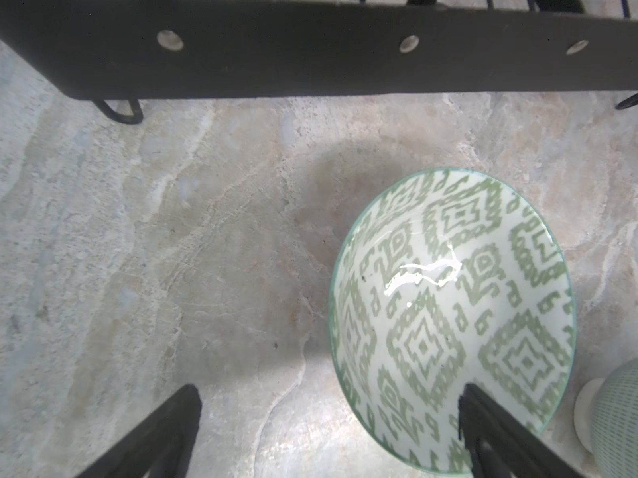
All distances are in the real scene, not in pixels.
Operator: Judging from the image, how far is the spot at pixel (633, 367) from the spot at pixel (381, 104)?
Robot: 8.5 inches
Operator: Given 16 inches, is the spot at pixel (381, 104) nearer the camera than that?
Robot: yes
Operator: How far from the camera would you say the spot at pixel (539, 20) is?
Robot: 4.4 inches
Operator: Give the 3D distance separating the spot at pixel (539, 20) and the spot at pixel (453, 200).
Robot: 3.0 inches
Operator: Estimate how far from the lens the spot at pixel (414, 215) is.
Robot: 5.6 inches
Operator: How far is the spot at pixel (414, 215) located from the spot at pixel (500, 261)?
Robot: 2.0 inches
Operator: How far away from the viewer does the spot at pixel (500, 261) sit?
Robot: 5.5 inches
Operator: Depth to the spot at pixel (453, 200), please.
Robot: 5.1 inches
